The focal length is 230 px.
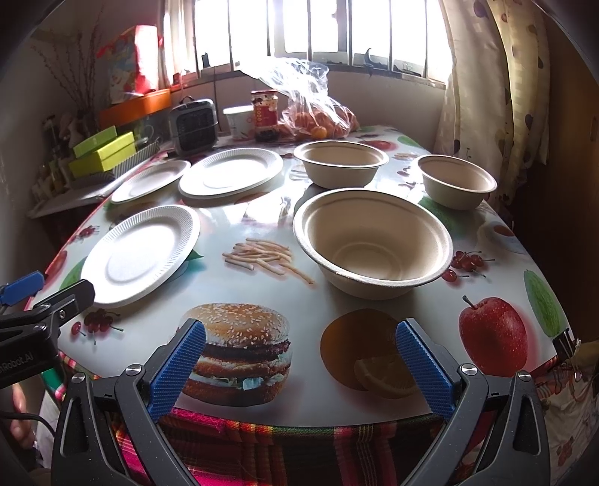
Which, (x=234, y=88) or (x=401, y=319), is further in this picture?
(x=234, y=88)

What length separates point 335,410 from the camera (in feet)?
0.383

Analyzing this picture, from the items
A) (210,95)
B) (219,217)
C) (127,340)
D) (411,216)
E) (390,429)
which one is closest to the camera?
(390,429)

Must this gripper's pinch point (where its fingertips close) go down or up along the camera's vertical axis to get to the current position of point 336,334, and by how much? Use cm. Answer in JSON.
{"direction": "down", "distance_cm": 2.1}

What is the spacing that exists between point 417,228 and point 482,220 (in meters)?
0.162

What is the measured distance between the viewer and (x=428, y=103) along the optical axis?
60.4 centimetres

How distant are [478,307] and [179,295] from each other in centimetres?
27.3

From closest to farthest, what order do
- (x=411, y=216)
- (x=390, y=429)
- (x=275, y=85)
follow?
(x=390, y=429)
(x=411, y=216)
(x=275, y=85)

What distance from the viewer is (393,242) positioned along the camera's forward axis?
0.213 m

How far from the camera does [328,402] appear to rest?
121 millimetres

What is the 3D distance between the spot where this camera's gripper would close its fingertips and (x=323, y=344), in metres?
0.038

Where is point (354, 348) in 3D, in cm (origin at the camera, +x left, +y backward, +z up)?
(-3.9, -14.7, -6.6)

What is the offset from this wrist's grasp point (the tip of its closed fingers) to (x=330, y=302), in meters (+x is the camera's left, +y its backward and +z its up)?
(-0.024, -0.049, -0.002)

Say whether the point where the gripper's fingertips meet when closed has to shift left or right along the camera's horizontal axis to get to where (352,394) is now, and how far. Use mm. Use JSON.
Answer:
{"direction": "right", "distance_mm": 32}

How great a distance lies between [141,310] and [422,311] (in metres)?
0.245

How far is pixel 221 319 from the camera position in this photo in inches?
6.65

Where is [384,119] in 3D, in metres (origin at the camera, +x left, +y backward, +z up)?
(-0.301, -0.673, 0.476)

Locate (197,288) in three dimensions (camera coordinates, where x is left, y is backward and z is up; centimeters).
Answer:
(9.1, -19.2, -3.0)

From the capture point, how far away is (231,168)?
376mm

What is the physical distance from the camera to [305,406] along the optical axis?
12.0cm

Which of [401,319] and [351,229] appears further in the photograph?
[351,229]

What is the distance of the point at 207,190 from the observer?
326mm

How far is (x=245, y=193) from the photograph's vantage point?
31.3 centimetres

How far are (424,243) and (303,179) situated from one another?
21.7 cm

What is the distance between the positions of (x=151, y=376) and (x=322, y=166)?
0.855 ft

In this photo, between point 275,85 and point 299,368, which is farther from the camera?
point 275,85

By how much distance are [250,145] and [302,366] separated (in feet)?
1.697
